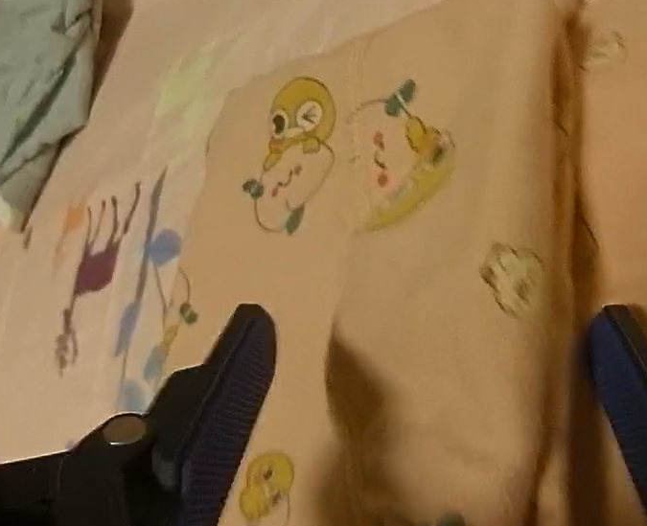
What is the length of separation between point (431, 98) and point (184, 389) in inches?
3.65

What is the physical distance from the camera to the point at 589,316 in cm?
11.1

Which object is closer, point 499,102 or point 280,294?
point 499,102

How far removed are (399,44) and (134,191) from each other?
226mm

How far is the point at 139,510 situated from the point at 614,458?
84 millimetres

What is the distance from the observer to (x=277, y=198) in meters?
0.179

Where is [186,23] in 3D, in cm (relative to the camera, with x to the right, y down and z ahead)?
(-10.1, -16.2, 38.3)

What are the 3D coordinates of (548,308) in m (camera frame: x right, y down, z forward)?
(0.042, 0.010, 0.106)

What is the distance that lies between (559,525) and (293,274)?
9.8cm

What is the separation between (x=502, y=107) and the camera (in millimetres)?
123

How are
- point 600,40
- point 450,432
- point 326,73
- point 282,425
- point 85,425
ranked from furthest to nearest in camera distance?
1. point 85,425
2. point 326,73
3. point 282,425
4. point 600,40
5. point 450,432

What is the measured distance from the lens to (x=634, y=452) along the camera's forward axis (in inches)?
3.29

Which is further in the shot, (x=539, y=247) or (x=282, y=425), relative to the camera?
(x=282, y=425)

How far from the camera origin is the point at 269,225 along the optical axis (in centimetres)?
17.9

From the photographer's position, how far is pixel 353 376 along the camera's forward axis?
0.422ft

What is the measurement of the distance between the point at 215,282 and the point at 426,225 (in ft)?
0.285

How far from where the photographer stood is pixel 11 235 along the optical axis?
0.561m

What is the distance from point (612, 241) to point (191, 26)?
337mm

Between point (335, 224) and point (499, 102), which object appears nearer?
point (499, 102)

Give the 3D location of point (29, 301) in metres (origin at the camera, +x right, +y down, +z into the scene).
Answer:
(-0.239, 0.039, 0.436)

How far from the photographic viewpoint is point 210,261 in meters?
0.197

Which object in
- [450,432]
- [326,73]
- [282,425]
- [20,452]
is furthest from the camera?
[20,452]

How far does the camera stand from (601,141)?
0.390ft
